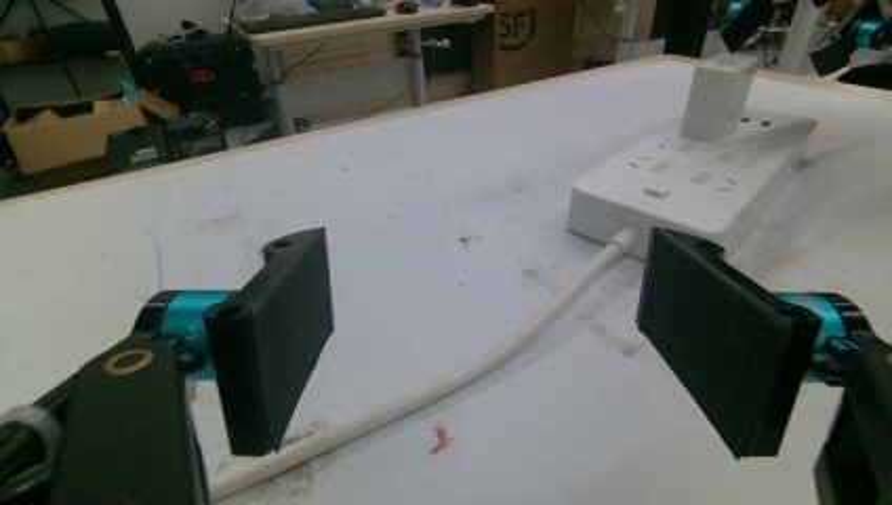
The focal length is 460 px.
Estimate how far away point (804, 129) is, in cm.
33.0
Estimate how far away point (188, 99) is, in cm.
238.3
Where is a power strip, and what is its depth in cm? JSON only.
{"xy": [693, 186], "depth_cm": 26.6}
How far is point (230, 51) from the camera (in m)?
2.310
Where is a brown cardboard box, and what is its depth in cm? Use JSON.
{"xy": [522, 36], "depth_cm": 248.8}
